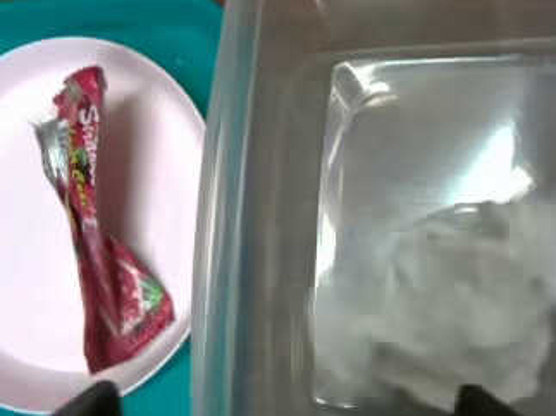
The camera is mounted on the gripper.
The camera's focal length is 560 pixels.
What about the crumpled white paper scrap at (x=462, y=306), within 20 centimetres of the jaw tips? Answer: Yes
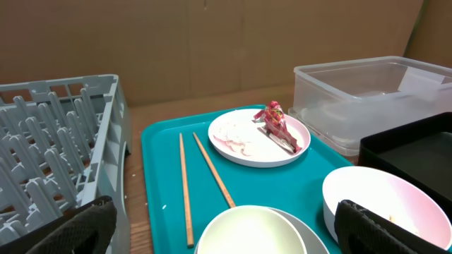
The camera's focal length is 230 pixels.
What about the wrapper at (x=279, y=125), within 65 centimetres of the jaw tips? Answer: Yes
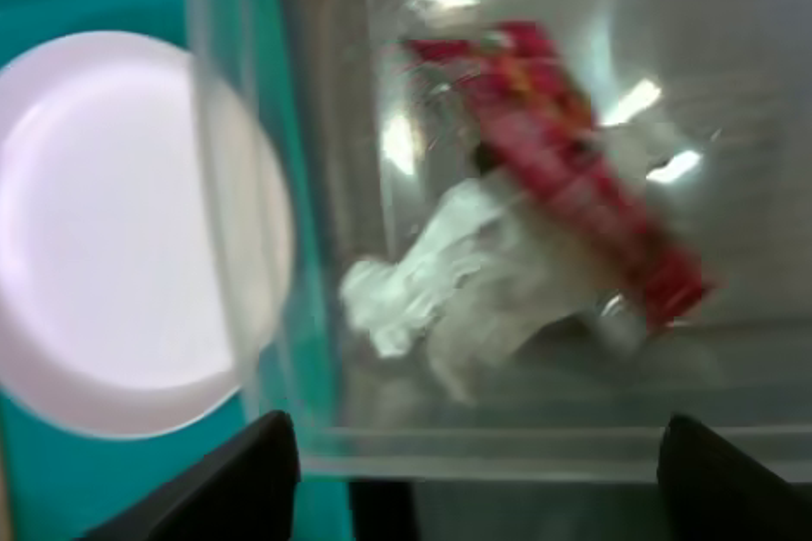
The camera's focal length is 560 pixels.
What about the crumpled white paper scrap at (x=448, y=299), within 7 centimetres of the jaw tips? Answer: No
